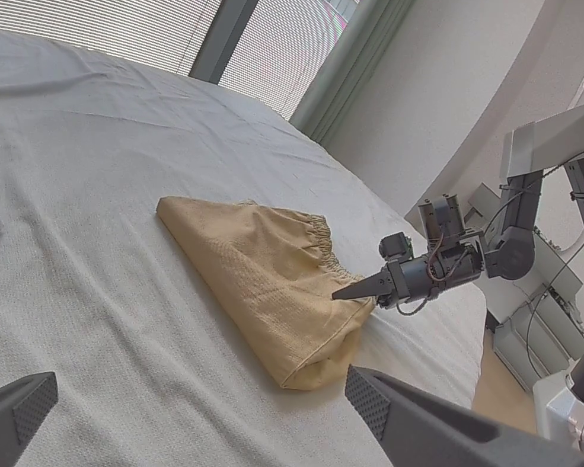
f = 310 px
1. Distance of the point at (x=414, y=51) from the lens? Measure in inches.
Close to 74.6 in.
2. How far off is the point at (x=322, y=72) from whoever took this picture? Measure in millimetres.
Maybe 1808 mm.
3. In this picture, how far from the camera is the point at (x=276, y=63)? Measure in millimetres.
1606 mm, roughly.
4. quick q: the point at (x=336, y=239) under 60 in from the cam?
Yes.
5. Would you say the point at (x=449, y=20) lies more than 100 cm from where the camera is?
Yes.
